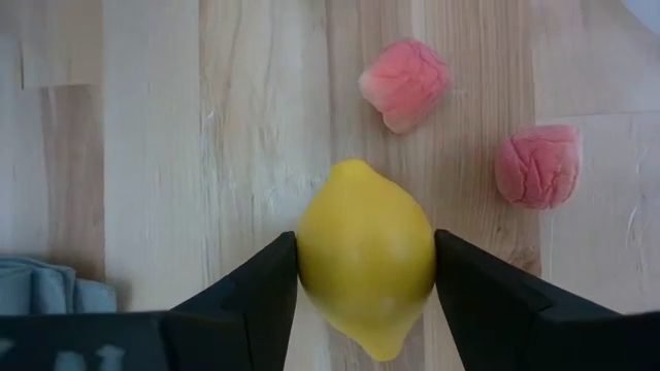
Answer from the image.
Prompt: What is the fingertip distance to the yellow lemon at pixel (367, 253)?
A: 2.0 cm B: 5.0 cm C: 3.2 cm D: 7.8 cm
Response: A: 2.0 cm

